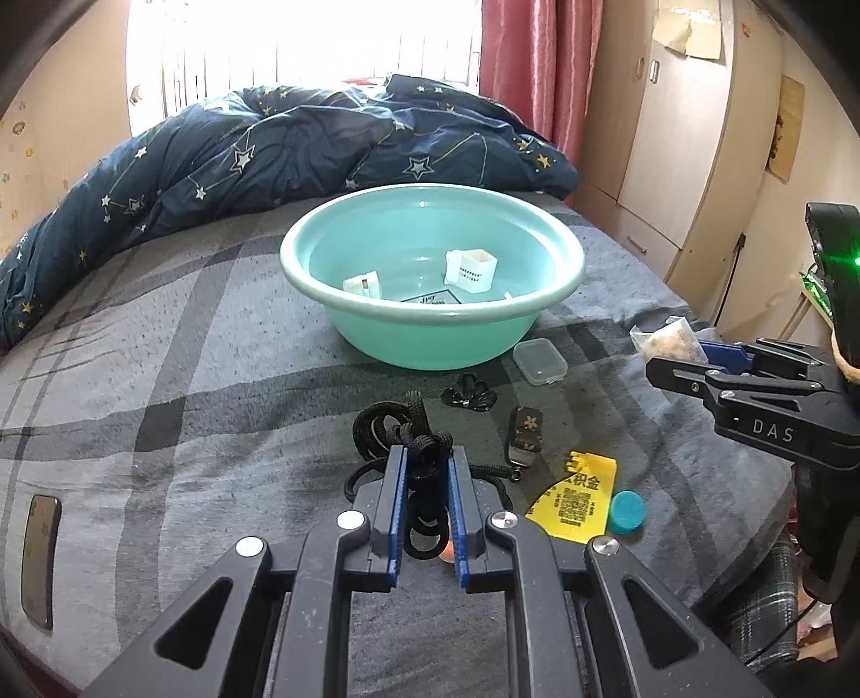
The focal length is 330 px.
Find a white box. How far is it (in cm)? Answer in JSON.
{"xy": [473, 269], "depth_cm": 34.6}
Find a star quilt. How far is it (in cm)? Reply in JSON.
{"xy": [296, 140], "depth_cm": 48.0}
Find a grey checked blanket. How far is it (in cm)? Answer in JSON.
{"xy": [215, 376], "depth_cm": 26.6}
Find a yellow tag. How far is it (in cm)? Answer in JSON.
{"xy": [578, 494], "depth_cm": 19.8}
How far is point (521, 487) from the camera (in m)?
0.212
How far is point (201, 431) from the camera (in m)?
0.225
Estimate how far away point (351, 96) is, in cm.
52.5
